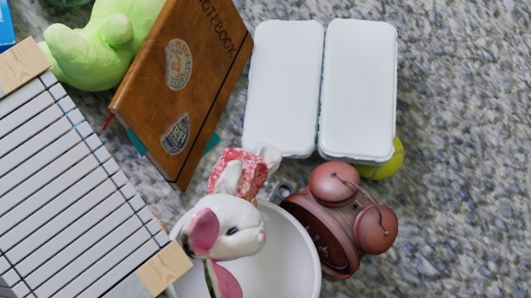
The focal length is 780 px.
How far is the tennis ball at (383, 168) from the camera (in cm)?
98.9
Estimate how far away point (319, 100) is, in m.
0.96
